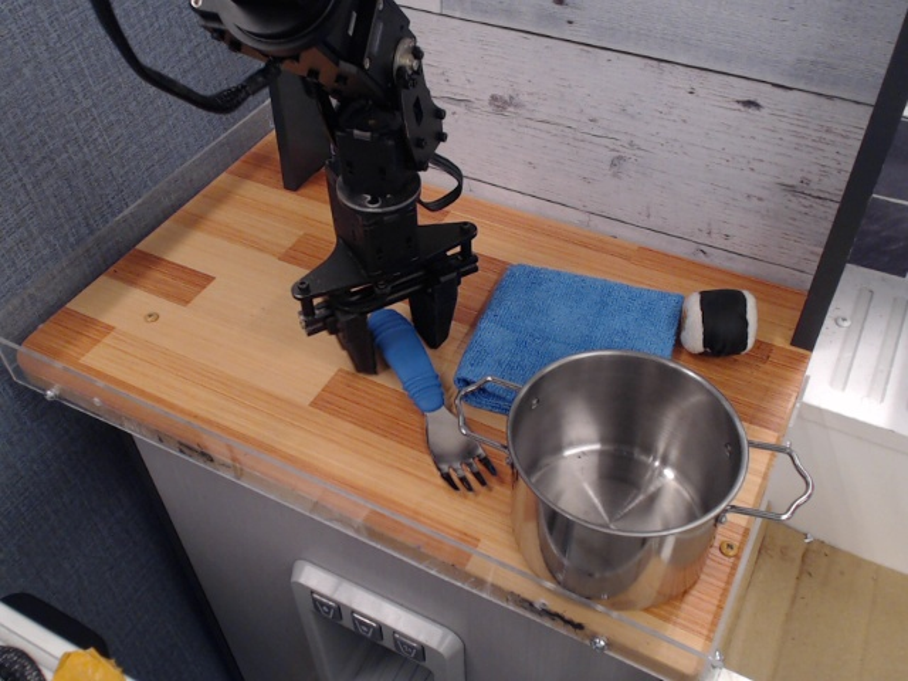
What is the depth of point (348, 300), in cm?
43.7
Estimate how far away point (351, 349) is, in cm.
44.9
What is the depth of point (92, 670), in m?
0.259
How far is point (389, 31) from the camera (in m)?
0.338
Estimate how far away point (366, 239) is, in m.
0.413
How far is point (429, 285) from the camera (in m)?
0.456
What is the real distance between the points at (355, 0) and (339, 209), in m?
0.129
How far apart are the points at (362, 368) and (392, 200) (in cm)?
10.4
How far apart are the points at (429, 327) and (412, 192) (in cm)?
10.5
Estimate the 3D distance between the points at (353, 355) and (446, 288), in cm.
6.0
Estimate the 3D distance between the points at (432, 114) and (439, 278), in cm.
9.4
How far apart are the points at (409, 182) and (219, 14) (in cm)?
12.8
